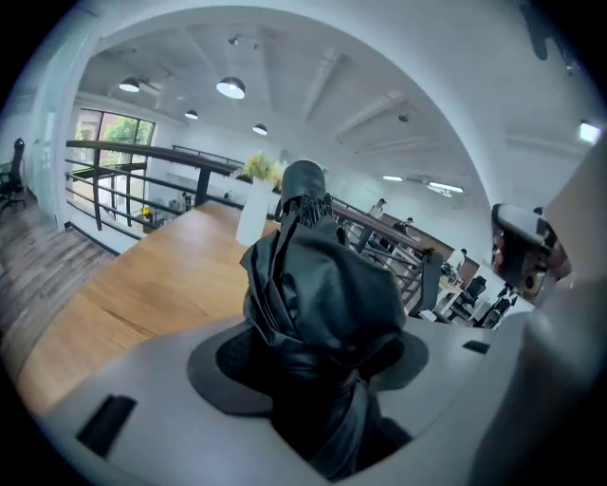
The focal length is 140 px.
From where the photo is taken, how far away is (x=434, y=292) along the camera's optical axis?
1259 millimetres

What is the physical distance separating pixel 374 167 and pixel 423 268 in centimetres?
726.0

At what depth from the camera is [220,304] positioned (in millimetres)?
289

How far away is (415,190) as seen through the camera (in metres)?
5.69

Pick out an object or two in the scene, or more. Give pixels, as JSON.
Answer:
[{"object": "umbrella", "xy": [317, 284]}]

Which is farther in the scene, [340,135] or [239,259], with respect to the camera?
[340,135]

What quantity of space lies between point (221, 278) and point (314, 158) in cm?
722.7

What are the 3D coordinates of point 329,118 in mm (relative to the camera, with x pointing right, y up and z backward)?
(963, 4713, -4472)

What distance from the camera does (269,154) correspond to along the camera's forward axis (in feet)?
19.42

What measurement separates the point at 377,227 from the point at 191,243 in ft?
4.05

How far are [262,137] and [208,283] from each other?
7.21m

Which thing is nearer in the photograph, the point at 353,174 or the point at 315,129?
the point at 315,129

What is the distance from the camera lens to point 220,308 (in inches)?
11.00

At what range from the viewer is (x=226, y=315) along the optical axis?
0.892 feet

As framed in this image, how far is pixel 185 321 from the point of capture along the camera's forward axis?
216mm

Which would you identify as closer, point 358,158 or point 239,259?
point 239,259

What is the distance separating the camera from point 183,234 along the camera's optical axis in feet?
1.39

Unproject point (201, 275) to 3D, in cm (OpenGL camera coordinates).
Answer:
(-27.5, -9.3, -33.0)
